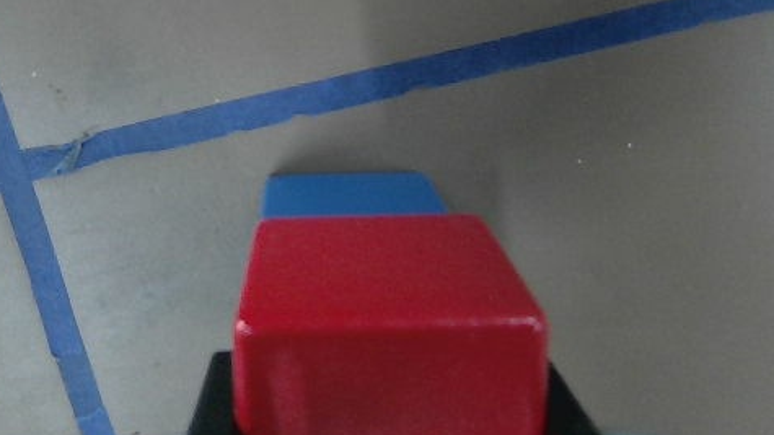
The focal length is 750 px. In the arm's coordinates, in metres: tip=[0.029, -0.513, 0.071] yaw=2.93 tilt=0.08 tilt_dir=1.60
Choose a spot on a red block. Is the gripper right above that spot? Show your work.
Red block: at (393, 370)
Going straight down, the gripper lands at: (356, 265)
Offset right in the image ≈ -0.002 m
Offset up in the image ≈ 0.026 m, ignoring height (the point only appears below the landing spot because of the viewpoint)
Image right, in the arm's axes = (cos(yaw), sin(yaw)) = (cos(2.93), sin(2.93)) = (-0.978, 0.210)
Image up, in the arm's axes = (-sin(yaw), cos(yaw)) = (-0.210, -0.978)
Move = offset right × image right + offset up × image up = -0.002 × (-0.978, 0.210) + 0.026 × (-0.210, -0.978) = (-0.004, -0.026) m
Goal = tip + move = (0.029, -0.513) + (-0.004, -0.026) = (0.025, -0.539) m
Distance to move = √((-0.004)² + (-0.026)²) = 0.026 m
Lined up (within 0.02 m)? 0.026 ≥ 0.02, so no
